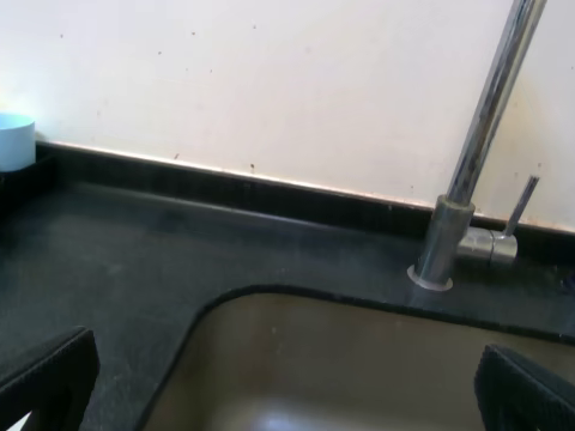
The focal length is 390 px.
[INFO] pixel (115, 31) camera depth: 17 inches
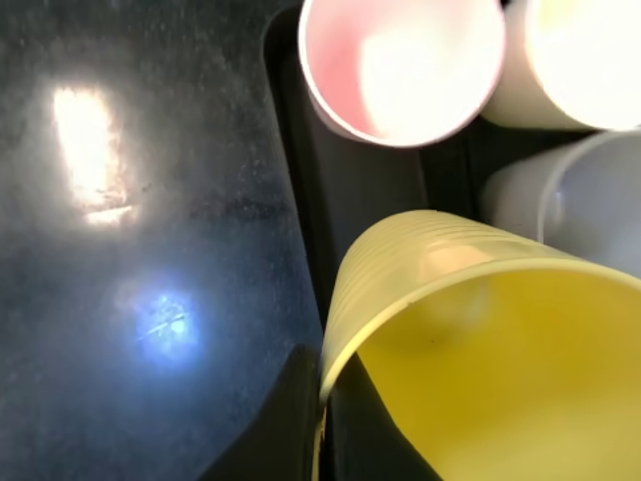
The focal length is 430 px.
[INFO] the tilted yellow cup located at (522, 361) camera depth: 6 inches
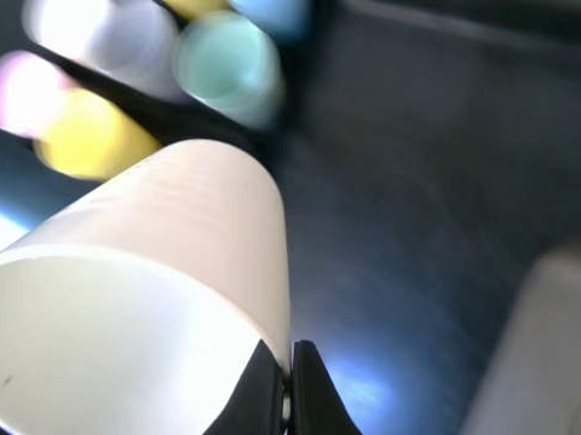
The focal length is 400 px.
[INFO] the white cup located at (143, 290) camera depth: 5 inches
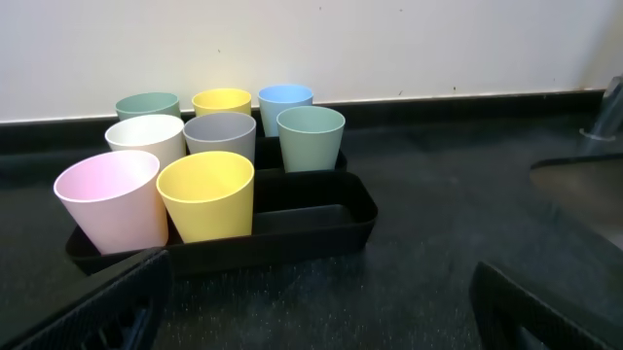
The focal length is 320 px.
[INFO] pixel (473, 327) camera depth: 9 inches
